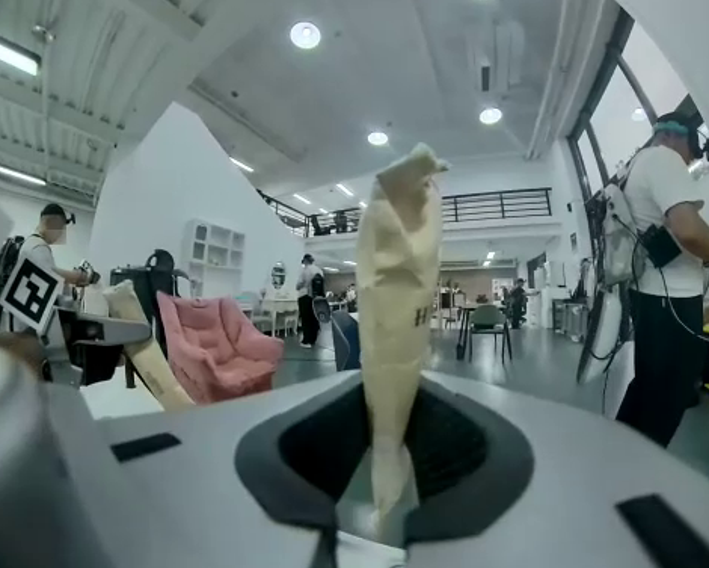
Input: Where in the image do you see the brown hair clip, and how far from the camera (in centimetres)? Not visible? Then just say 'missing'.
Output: missing
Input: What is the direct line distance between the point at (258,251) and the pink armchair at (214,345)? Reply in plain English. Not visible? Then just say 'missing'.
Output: The point at (258,251) and the pink armchair at (214,345) sit about 312 cm from each other.
